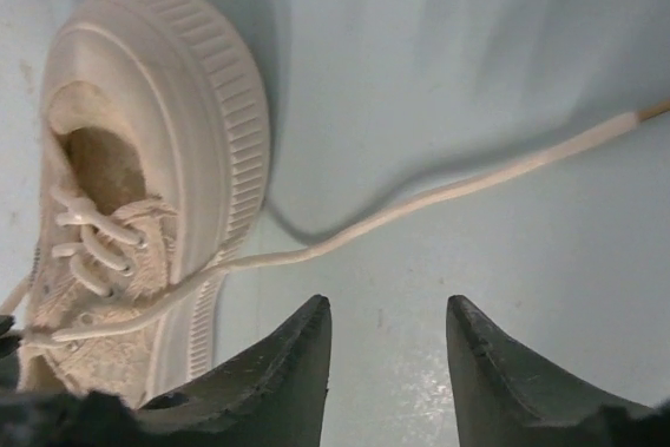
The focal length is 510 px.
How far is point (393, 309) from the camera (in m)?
0.218
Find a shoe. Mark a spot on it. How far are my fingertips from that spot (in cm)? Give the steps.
Where the fingertips would meet: pixel (386, 304), depth ≈ 14.9 cm
Shoe: pixel (153, 98), depth ≈ 17.0 cm
Forward = object depth - fingertip depth = 17.0 - 14.9 = 2.1 cm
Right of the fingertips ≈ -7.8 cm
Down from the fingertips ≈ -6.7 cm
Distance = √(forward² + right² + down²) = √(2.1² + (-7.8)² + (-6.7)²) = 10.5 cm
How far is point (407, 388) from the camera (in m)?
0.232
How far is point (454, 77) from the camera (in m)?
0.167
